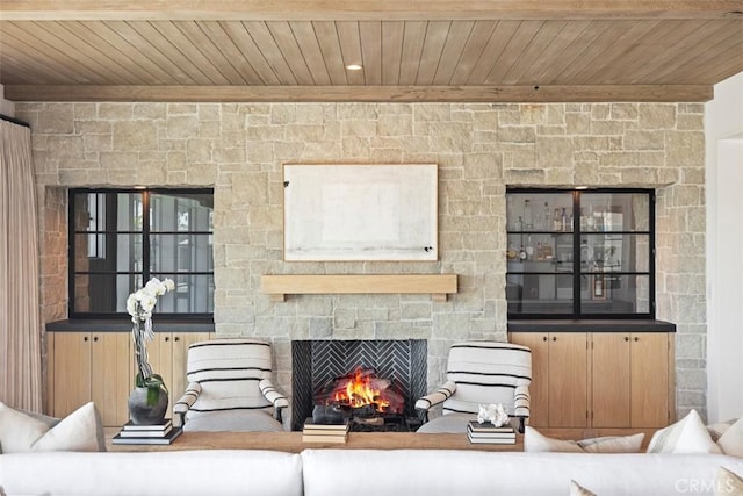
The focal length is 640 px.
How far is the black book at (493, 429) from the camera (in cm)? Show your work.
Edge pixels: (466, 427), (514, 428)
Physical span ≈ 22.8 cm
Apparent span = √((514 - 466)² + (428 - 427)²) = 48 px
Distance = focal length × physical span / apparent span = 640 × 22.8 / 48 = 304.0 cm
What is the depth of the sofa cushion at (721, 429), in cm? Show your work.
Edge pixels: (713, 440), (736, 419)
Physical span ≈ 11.9 cm
Apparent span = √((736 - 713)² + (440 - 419)²) = 31 px
Distance = focal length × physical span / apparent span = 640 × 11.9 / 31 = 245.7 cm
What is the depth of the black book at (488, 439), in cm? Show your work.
Edge pixels: (468, 439), (516, 439)
Physical span ≈ 22.7 cm
Apparent span = 516 - 468 = 48 px
Distance = focal length × physical span / apparent span = 640 × 22.7 / 48 = 302.7 cm
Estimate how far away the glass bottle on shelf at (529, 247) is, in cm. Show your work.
Edge pixels: (530, 234), (528, 259)
Physical span ≈ 20.3 cm
Apparent span = √((530 - 528)² + (259 - 234)²) = 25 px
Distance = focal length × physical span / apparent span = 640 × 20.3 / 25 = 519.7 cm
